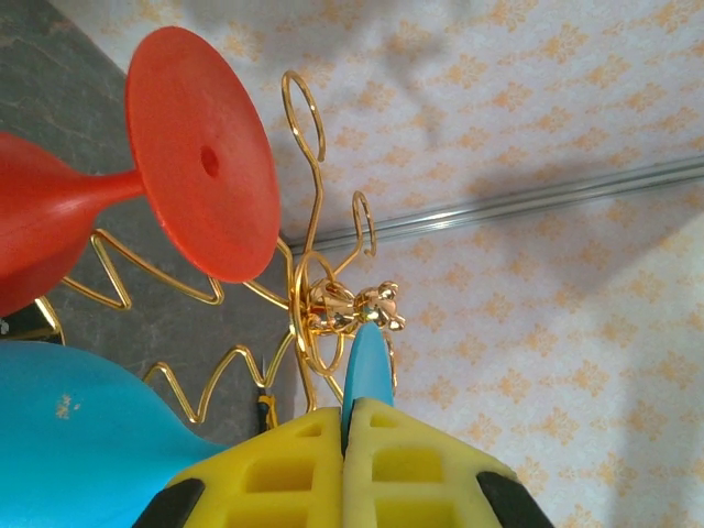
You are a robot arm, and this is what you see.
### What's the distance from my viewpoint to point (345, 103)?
62 cm

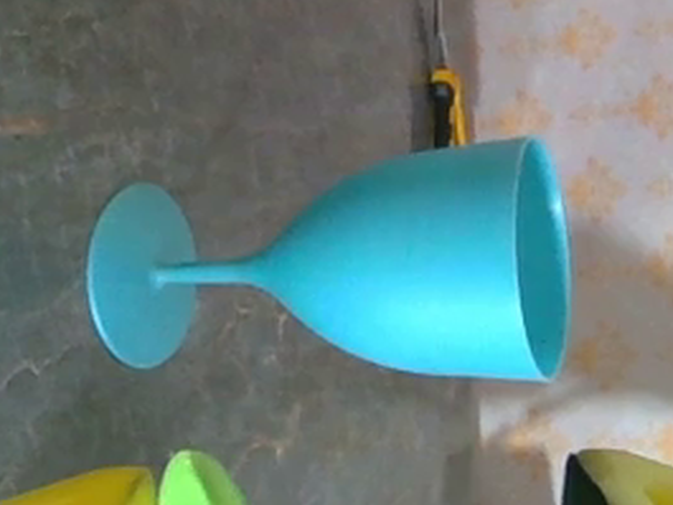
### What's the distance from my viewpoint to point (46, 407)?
36 cm

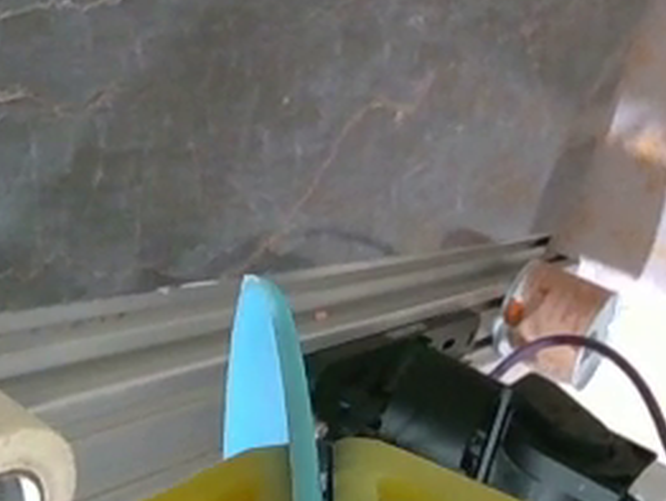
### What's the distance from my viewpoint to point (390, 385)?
54 cm

